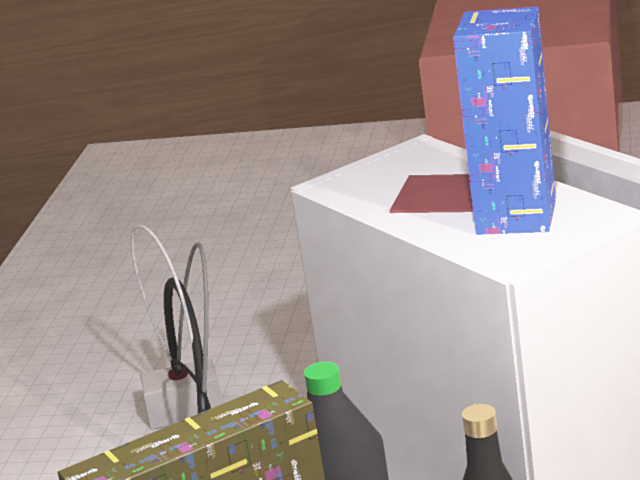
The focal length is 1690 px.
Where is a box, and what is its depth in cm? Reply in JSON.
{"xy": [506, 120], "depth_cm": 154.6}
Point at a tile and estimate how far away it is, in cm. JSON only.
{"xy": [434, 194], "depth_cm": 169.7}
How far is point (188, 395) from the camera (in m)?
2.021
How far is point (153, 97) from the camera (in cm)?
393.5
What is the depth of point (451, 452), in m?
1.683
